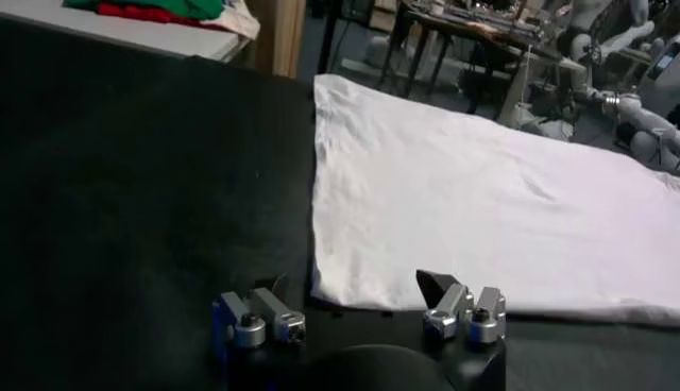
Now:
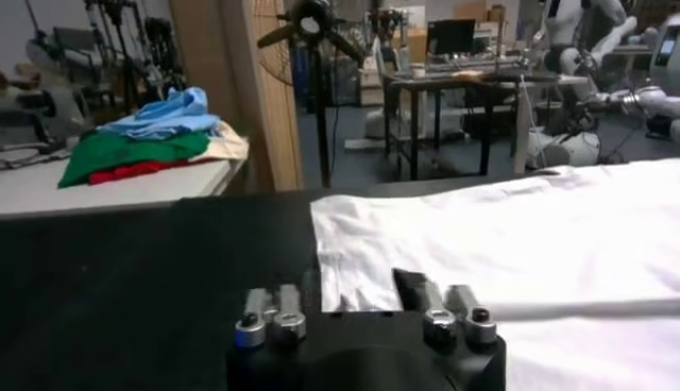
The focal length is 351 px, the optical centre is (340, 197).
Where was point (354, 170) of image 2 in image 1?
hidden
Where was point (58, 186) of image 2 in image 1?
[64, 4]
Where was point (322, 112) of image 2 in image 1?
[333, 18]
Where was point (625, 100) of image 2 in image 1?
[607, 100]
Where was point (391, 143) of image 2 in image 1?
[386, 75]
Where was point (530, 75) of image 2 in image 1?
[538, 48]
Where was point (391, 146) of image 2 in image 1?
[386, 77]
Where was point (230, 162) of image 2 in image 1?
[238, 37]
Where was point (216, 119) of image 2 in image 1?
out of view
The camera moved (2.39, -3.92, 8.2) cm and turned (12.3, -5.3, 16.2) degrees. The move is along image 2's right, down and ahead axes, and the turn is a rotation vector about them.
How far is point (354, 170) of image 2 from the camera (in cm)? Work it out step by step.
In image 1: hidden, so can't triangulate
Depth: about 304.0 cm
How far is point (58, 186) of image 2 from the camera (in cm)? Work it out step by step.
In image 1: (64, 4)
Lens distortion: small
Without the rotation = (64, 4) rotated by (-12.3, 5.3, -16.2) degrees = (101, 168)
Shift in x = 101 - 58 = 43 px
Pixels from centre = 101 - 340 = -239 px
Depth = (focal length * move right - pixels from centre * move ahead) / shift = (351 * 2.39 - (-239) * 8.2) / 43 = (838.89 - (-1959.8)) / 43 = 2798.69 / 43 = 65.1 cm
